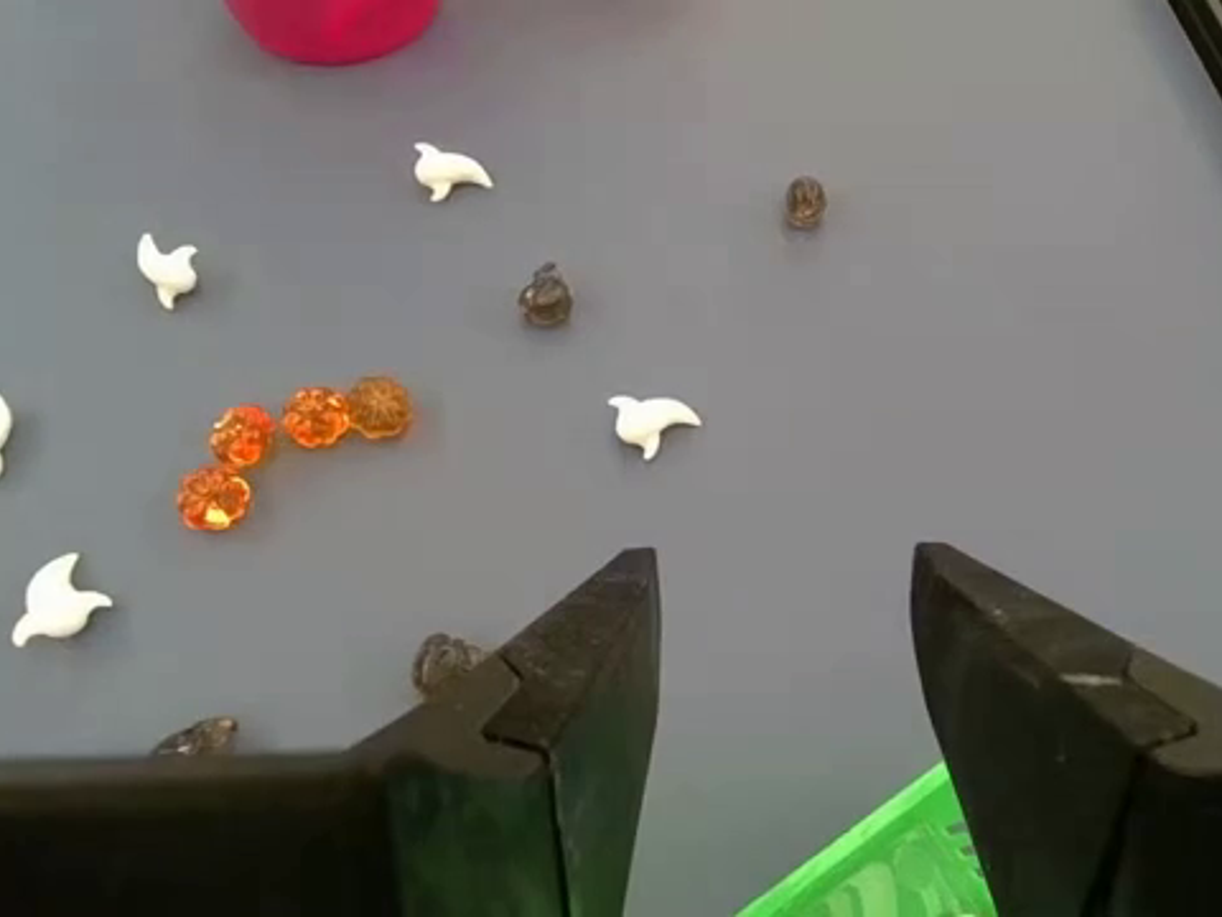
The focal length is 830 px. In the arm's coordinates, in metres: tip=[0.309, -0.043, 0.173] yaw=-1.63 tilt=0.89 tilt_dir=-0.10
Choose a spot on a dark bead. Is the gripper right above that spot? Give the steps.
Dark bead: pixel (546, 296)
Where the gripper would land: (710, 800)
Offset right in the picture: about -0.066 m
Offset up in the picture: about 0.182 m
Picture right, in the arm's axes = (cos(yaw), sin(yaw)) = (cos(-1.63), sin(-1.63)) = (-0.059, -0.998)
Picture up, in the arm's axes = (-sin(yaw), cos(yaw)) = (0.998, -0.059)
Move = offset right * picture right + offset up * picture up = -0.066 * (-0.059, -0.998) + 0.182 * (0.998, -0.059) = (0.186, 0.055) m
Target = tip + move = (0.309, -0.043) + (0.186, 0.055) = (0.495, 0.012) m
Length of the move = sqrt(0.186^2 + 0.055^2) = 0.194 m
Lined up (within 0.02 m)? 0.194 >= 0.02, so no
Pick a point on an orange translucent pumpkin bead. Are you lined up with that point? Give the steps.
Orange translucent pumpkin bead: pixel (314, 411)
Where the gripper would land: (710, 800)
Offset right in the picture: about -0.146 m
Offset up in the picture: about 0.129 m
Picture right, in the arm's axes = (cos(yaw), sin(yaw)) = (cos(-1.63), sin(-1.63)) = (-0.059, -0.998)
Picture up, in the arm's axes = (-sin(yaw), cos(yaw)) = (0.998, -0.059)
Move = offset right * picture right + offset up * picture up = -0.146 * (-0.059, -0.998) + 0.129 * (0.998, -0.059) = (0.137, 0.138) m
Target = tip + move = (0.309, -0.043) + (0.137, 0.138) = (0.446, 0.095) m
Length of the move = sqrt(0.137^2 + 0.138^2) = 0.194 m
Lined up (within 0.02 m)? 0.194 >= 0.02, so no
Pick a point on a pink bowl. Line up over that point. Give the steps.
Pink bowl: pixel (296, 39)
Where the gripper would land: (710, 800)
Offset right in the picture: about -0.196 m
Offset up in the picture: about 0.324 m
Picture right, in the arm's axes = (cos(yaw), sin(yaw)) = (cos(-1.63), sin(-1.63)) = (-0.059, -0.998)
Picture up, in the arm's axes = (-sin(yaw), cos(yaw)) = (0.998, -0.059)
Move = offset right * picture right + offset up * picture up = -0.196 * (-0.059, -0.998) + 0.324 * (0.998, -0.059) = (0.335, 0.176) m
Target = tip + move = (0.309, -0.043) + (0.335, 0.176) = (0.644, 0.133) m
Length of the move = sqrt(0.335^2 + 0.176^2) = 0.378 m
Lined up before moving (within 0.02 m)? 0.378 >= 0.02, so no
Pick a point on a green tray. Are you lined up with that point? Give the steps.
Green tray: pixel (897, 869)
Where the gripper would land: (710, 800)
Offset right in the picture: about 0.053 m
Offset up in the picture: about -0.020 m
Picture right, in the arm's axes = (cos(yaw), sin(yaw)) = (cos(-1.63), sin(-1.63)) = (-0.059, -0.998)
Picture up, in the arm's axes = (-sin(yaw), cos(yaw)) = (0.998, -0.059)
Move = offset right * picture right + offset up * picture up = 0.053 * (-0.059, -0.998) + (-0.020) * (0.998, -0.059) = (-0.023, -0.052) m
Target = tip + move = (0.309, -0.043) + (-0.023, -0.052) = (0.286, -0.095) m
Length of the move = sqrt((-0.023)^2 + (-0.052)^2) = 0.057 m
Lined up (within 0.02 m)? 0.057 >= 0.02, so no
